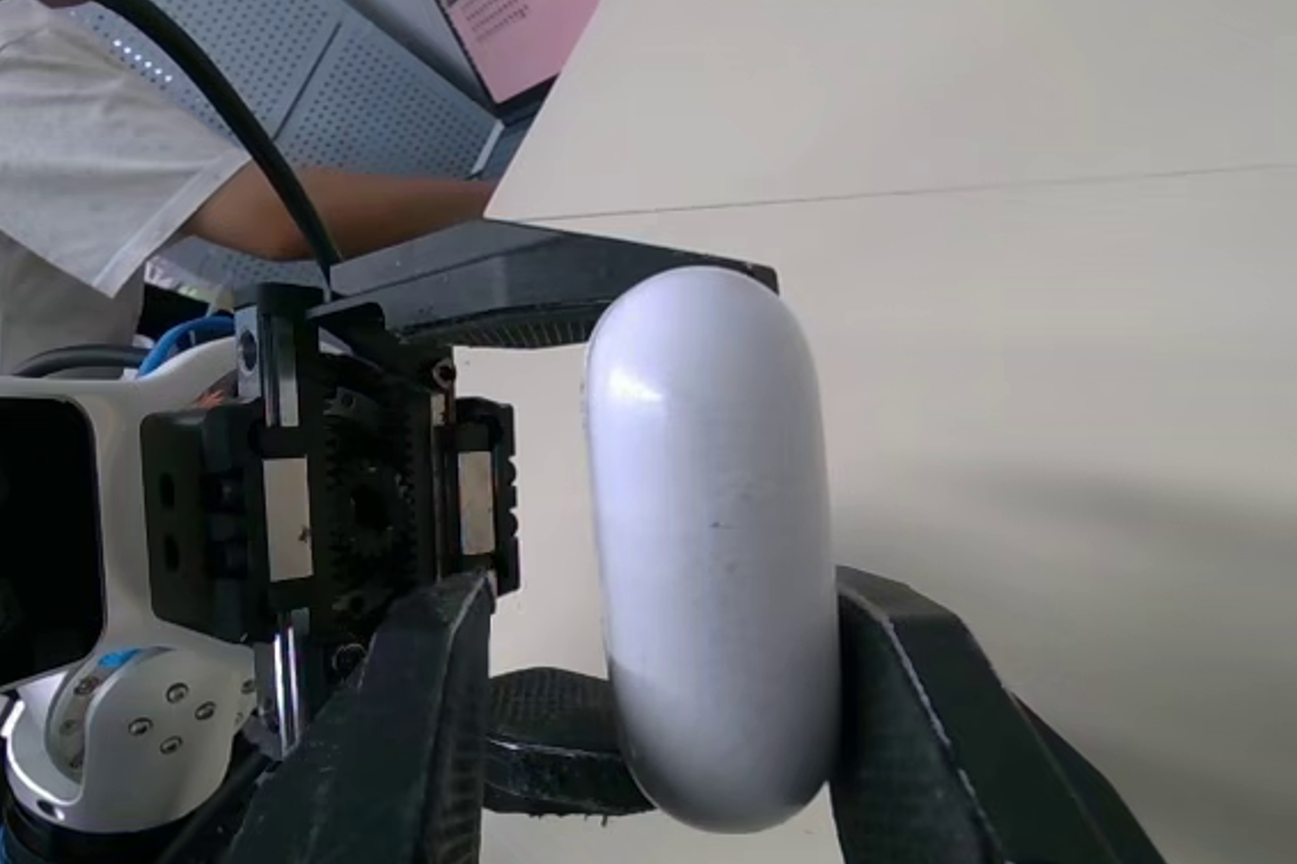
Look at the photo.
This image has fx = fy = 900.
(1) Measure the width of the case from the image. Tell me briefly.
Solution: roughly 21 millimeters
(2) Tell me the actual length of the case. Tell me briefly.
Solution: I'd say 52 millimeters.
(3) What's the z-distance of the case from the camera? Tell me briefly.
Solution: It's about 75 millimeters away.
